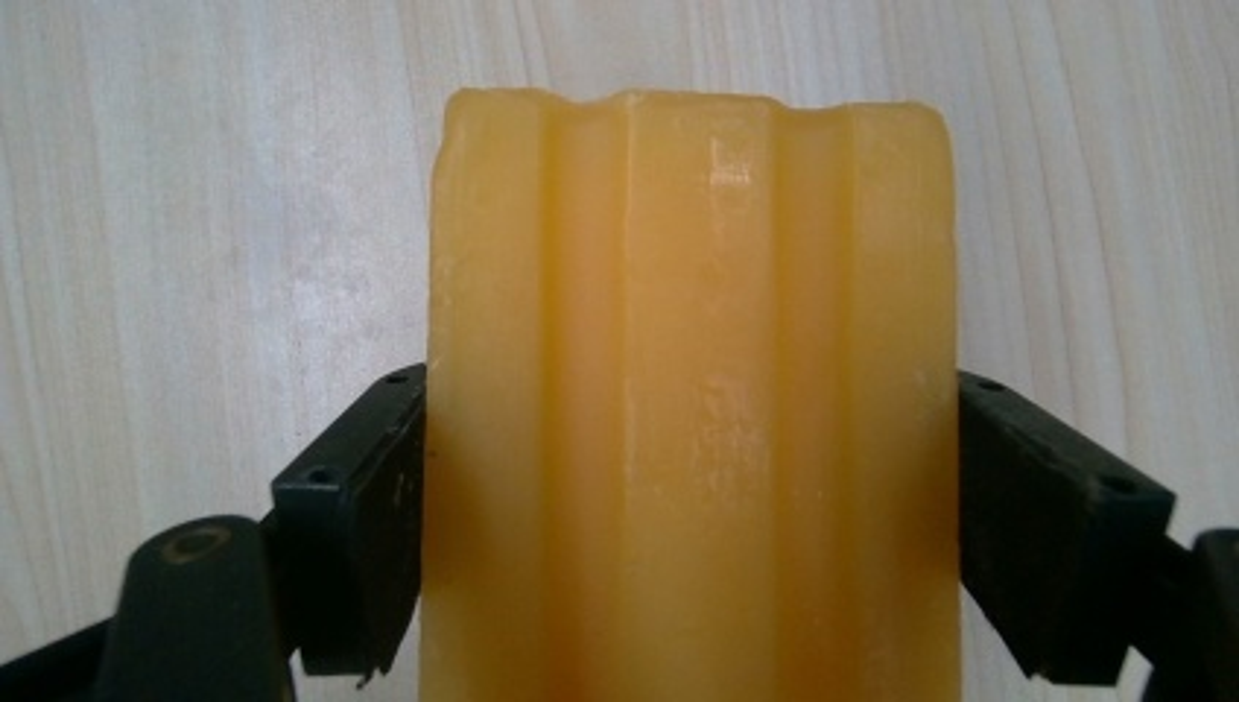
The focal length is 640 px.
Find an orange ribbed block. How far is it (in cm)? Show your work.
Location: (691, 419)
Edge pixels: (431, 396), (954, 396)
Span in pixels = 954 - 431 = 523 px
Actual span ~ 6.6 cm
Depth = focal length * actual span / span in pixels = 640 * 6.6 / 523 = 8.1 cm
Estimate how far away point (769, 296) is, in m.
0.079
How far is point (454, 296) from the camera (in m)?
0.080
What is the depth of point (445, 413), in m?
0.080
